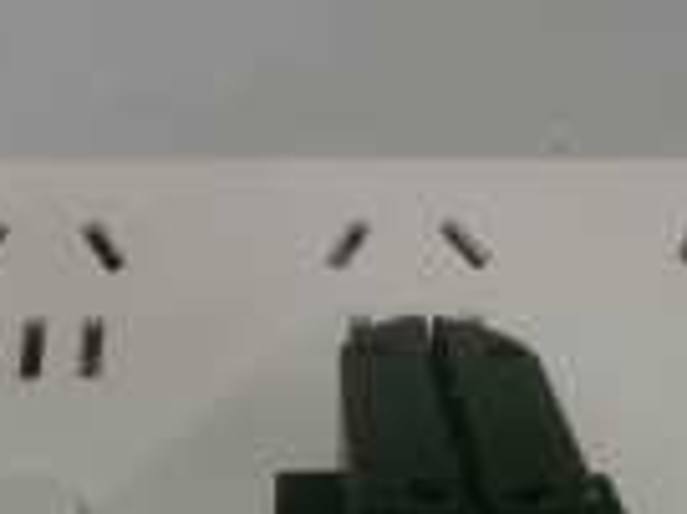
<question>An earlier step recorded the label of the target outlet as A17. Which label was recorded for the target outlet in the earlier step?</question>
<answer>A17</answer>
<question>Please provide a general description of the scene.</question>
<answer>A white power strip with dark angled and vertical slots extends across the view, against a plain grey background. Two dark gripper fingers, close together, reach in from the bottom and partly cover some of the slots.</answer>
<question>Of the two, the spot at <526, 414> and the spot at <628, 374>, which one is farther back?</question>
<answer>the spot at <628, 374></answer>
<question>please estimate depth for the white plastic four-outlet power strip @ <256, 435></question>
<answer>approx. 11.2 cm</answer>
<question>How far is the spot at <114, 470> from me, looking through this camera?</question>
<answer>approx. 10.8 cm</answer>
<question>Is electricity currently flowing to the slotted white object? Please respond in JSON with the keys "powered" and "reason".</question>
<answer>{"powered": null, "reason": "The photo does not show whether electricity is flowing."}</answer>
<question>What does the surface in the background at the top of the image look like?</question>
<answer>A plain grey surface</answer>
